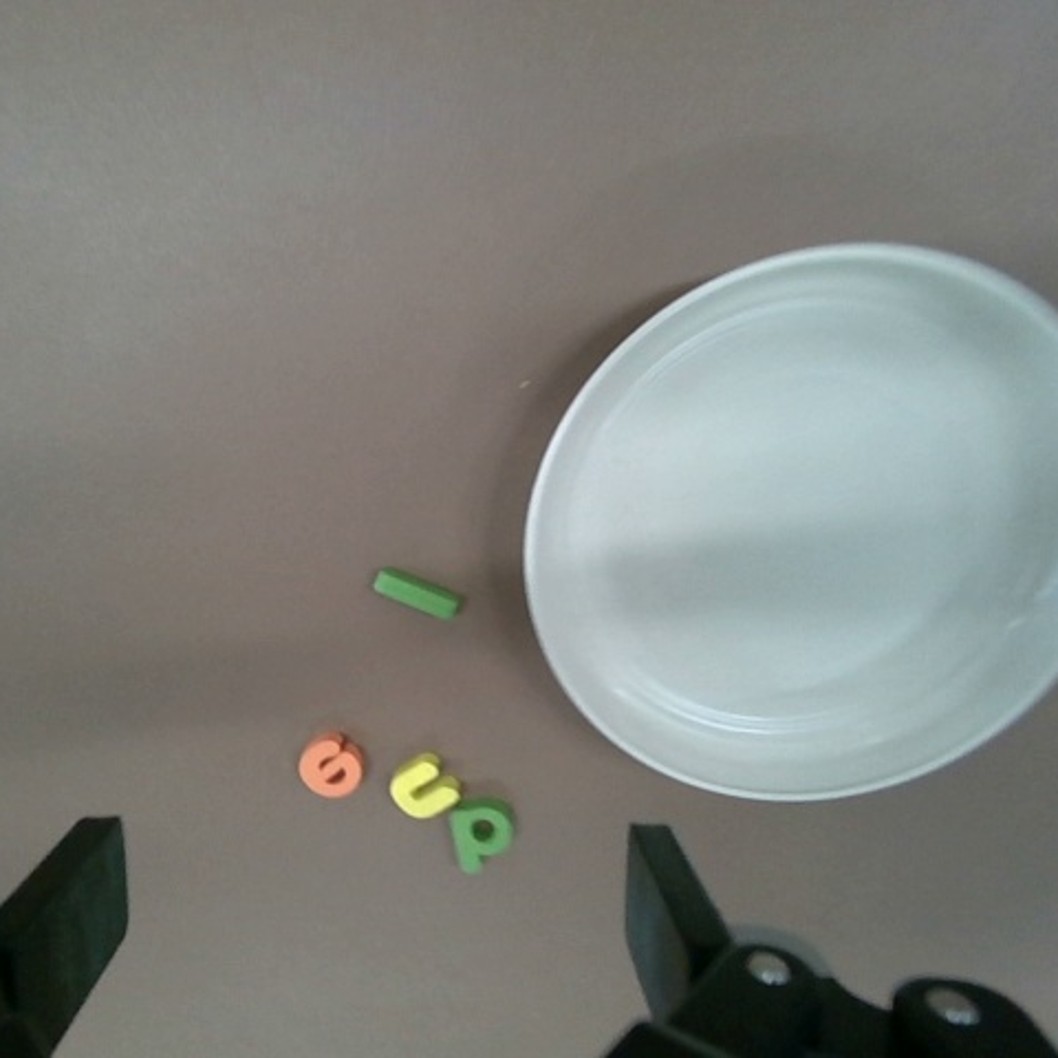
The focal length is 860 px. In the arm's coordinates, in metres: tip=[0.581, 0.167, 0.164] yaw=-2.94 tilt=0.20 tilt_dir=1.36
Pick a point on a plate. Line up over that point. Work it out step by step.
Plate: at (827, 519)
Going straight down, the gripper lands at: (442, 558)
Error right in the picture ≈ 0.139 m
Error up in the picture ≈ 0.019 m
Picture right, in the arm's axes = (cos(yaw), sin(yaw)) = (cos(-2.94), sin(-2.94)) = (-0.980, -0.200)
Picture up, in the arm's axes = (-sin(yaw), cos(yaw)) = (0.200, -0.980)
Move = error right × picture right + error up × picture up = 0.139 × (-0.980, -0.200) + 0.019 × (0.200, -0.980) = (-0.132, -0.046) m
Target = tip + move = (0.581, 0.167) + (-0.132, -0.046) = (0.449, 0.121) m
Length of the move = √((-0.132)² + (-0.046)²) = 0.140 m
Lined up already (within 0.02 m)? 0.140 ≥ 0.02, so no
